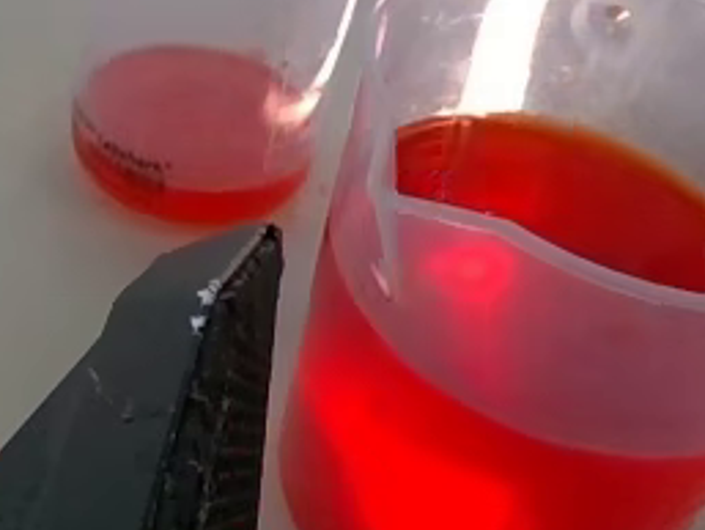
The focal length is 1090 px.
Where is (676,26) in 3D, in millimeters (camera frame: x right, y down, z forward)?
(68, -50, 221)

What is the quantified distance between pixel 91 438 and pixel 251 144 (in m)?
0.22

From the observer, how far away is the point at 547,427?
0.18 meters

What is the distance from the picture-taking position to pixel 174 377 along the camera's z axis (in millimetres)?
73

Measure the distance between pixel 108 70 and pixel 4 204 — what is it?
51 mm

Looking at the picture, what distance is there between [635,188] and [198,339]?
17.4 cm

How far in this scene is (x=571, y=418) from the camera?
175 millimetres

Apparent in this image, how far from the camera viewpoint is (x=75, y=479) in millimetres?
67

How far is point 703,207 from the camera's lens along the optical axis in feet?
0.75

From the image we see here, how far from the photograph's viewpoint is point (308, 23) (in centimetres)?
27.7

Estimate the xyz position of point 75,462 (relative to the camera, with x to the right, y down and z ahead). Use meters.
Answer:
(-0.017, 0.012, 0.068)

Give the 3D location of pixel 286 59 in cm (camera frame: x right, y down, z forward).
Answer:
(-1.7, -5.4, 27.9)

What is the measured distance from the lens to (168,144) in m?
0.28

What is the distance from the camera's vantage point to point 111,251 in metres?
0.29

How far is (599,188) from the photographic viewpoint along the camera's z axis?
9.23 inches
